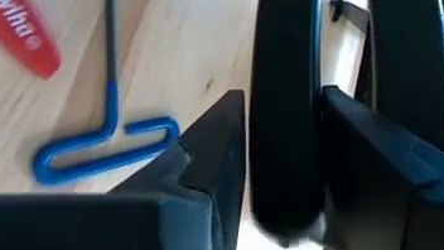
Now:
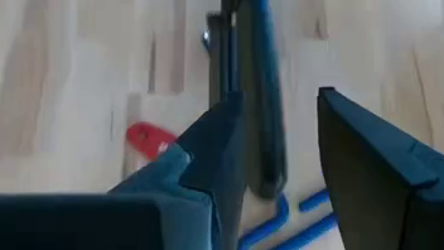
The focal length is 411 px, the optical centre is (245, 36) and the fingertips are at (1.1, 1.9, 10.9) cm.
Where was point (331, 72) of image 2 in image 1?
[209, 7]
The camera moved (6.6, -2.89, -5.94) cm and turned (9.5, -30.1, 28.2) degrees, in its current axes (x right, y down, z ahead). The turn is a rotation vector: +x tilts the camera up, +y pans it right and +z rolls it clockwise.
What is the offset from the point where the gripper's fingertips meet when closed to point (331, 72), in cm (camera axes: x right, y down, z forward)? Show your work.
Same point in image 1: (209, 7)
Lens distortion: small
Without the rotation = (209, 7) rotated by (-9.5, 30.1, -28.2) degrees = (436, 40)
Shift in x = 436 - 331 = 105 px
Pixels from centre = 436 - 245 = 191 px
Depth = (focal length * move right - pixels from centre * move ahead) / shift = (411 * 6.6 - 191 * (-5.94)) / 105 = (2712.6 - (-1134.54)) / 105 = 3847.14 / 105 = 36.6 cm
Right of the camera = (x - centre x) * depth / focal length = (331 - 245) * 36.6 / 411 = 7.7 cm
Down from the camera = (y - centre y) * depth / focal length = (72 - 36) * 36.6 / 411 = 3.2 cm
Offset = (right, down, depth) - fingertips = (7.7, 3.2, 36.6) - (1.1, 1.9, 10.9) = (6.6, 1.3, 25.7) cm
If I closed now, would that point be between the fingertips? no
